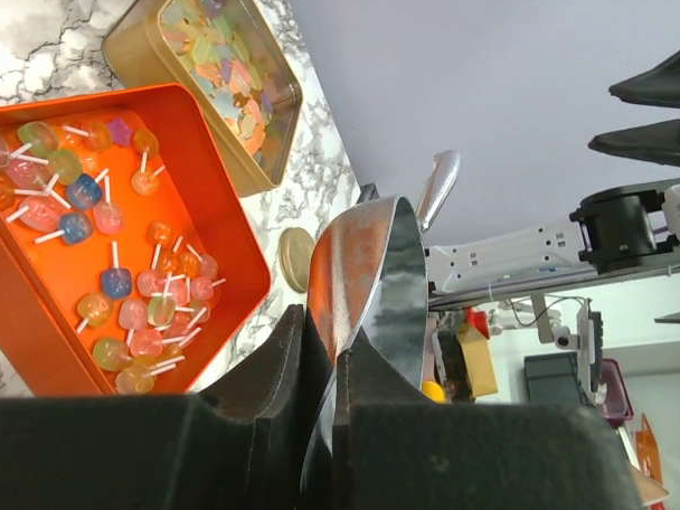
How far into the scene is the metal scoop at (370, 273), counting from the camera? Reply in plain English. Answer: 12.2cm, roughly.
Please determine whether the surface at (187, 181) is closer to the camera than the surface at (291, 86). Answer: Yep.
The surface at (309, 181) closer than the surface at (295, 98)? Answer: Nope.
